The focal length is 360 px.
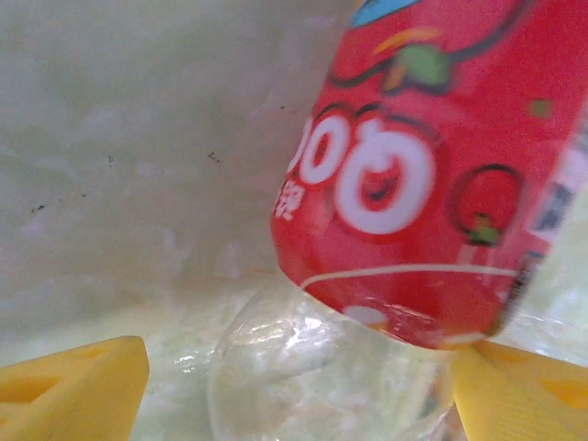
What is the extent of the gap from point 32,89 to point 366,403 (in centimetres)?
14.1

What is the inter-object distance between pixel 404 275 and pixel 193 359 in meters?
0.085

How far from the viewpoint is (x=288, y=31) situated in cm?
10.4

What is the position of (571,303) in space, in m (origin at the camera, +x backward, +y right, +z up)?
(-0.144, 0.112, -0.034)

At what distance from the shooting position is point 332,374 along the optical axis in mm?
123

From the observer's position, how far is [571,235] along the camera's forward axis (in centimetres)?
13.8

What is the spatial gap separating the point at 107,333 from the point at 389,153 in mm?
100

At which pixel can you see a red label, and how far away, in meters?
[413, 165], 0.059 meters

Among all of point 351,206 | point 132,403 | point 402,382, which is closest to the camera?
point 351,206

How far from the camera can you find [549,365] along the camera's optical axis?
0.232ft

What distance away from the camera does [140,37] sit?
0.319 ft

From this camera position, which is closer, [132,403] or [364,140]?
[364,140]

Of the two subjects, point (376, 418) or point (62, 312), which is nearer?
point (62, 312)

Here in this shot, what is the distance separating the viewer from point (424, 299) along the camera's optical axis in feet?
0.201

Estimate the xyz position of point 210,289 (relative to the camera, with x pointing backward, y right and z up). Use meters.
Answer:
(-0.114, -0.026, -0.022)

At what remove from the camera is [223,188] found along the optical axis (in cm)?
10.9

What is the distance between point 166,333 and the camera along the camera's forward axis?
0.375 ft

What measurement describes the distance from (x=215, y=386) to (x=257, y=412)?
0.018 m
